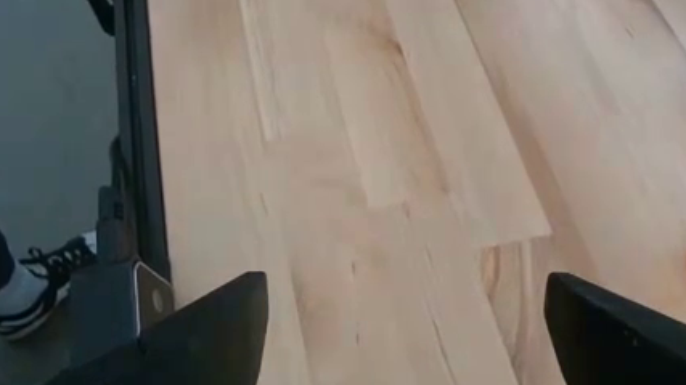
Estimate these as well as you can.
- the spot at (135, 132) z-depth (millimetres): 296
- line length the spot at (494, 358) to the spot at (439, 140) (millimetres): 122
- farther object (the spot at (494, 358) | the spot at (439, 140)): spot at (439, 140)
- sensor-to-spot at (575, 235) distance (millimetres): 269
